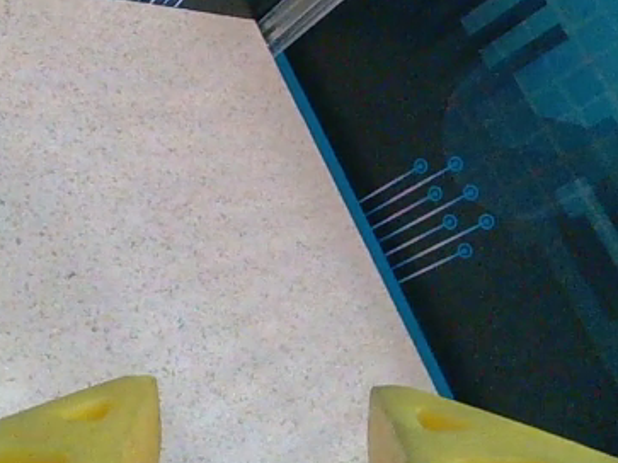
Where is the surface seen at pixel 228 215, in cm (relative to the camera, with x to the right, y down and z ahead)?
(-7.9, -1.6, 64.7)

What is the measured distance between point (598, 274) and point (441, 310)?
0.592 feet

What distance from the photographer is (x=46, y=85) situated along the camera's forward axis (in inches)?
21.52

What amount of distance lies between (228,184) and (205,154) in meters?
0.039

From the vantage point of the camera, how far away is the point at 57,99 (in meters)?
0.548

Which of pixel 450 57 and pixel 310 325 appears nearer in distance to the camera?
pixel 310 325

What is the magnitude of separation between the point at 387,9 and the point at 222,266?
38.7 cm

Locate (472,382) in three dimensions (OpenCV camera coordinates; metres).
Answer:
(0.186, 0.172, 0.797)

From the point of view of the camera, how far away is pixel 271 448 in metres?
0.563

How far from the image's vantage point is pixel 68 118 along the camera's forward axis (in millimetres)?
550

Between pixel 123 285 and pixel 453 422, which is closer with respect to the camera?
pixel 453 422

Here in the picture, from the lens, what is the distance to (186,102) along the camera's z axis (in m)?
0.673

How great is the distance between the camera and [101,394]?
8.4 centimetres

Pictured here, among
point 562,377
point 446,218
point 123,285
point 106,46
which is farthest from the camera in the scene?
point 446,218

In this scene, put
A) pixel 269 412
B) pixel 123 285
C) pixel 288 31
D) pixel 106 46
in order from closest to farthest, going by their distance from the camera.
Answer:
1. pixel 123 285
2. pixel 269 412
3. pixel 106 46
4. pixel 288 31

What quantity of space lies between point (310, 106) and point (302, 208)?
0.186 m

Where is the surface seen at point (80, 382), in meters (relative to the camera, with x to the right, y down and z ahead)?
(-0.159, 0.105, 0.459)

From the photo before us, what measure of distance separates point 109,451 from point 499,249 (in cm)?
72.1

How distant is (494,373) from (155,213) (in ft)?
1.421

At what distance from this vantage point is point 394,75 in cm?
79.6

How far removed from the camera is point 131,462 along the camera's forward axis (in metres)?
0.079

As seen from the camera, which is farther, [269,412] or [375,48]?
[375,48]

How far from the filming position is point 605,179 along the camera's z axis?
0.681m
